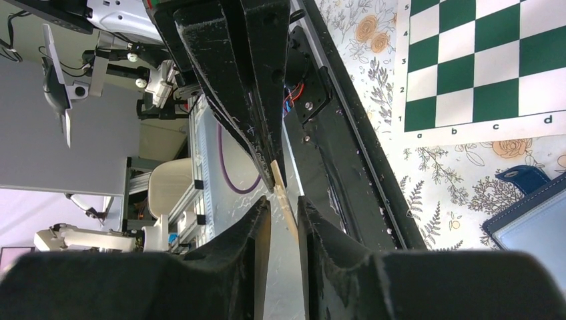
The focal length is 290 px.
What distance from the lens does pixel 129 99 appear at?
7.583 ft

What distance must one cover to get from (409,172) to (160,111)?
164.9 centimetres

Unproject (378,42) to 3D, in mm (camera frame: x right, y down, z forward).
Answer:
(129, -168, 398)

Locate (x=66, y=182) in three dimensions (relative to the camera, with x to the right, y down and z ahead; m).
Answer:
(-1.511, 0.131, 1.967)

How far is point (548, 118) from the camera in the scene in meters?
0.240

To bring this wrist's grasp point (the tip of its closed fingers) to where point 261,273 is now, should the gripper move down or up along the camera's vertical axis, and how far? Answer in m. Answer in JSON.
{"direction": "down", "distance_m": 0.025}

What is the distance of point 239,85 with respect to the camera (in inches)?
6.07

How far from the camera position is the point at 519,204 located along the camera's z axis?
240mm

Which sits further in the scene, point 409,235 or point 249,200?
point 249,200

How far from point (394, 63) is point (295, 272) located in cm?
33.9

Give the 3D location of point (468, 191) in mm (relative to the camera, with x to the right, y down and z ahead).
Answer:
(179, 27, 281)

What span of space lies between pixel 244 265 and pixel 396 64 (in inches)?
14.41

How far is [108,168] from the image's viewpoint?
214.7cm

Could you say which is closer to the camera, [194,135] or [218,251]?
[218,251]

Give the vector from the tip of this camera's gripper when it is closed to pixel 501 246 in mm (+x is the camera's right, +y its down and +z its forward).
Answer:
(186, 53, 96)

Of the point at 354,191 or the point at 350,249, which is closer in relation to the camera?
the point at 350,249

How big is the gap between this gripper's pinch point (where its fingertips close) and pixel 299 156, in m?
0.344

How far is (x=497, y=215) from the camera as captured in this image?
0.830 ft

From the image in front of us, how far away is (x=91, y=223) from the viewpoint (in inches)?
105.87

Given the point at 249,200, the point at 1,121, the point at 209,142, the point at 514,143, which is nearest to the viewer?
the point at 514,143

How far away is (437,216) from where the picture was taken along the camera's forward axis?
11.85 inches

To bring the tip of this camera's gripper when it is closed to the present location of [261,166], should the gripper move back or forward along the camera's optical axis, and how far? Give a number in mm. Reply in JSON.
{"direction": "forward", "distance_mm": 36}

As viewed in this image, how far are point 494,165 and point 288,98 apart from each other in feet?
1.144

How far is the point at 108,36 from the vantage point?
2.251 ft

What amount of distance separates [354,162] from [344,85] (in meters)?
0.125

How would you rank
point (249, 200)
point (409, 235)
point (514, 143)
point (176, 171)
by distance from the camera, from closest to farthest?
point (514, 143)
point (409, 235)
point (249, 200)
point (176, 171)

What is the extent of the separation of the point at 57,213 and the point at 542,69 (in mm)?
3248
